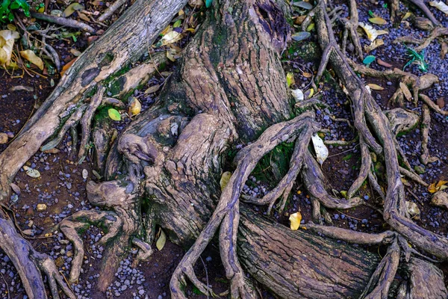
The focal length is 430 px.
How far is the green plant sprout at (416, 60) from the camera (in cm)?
500.8
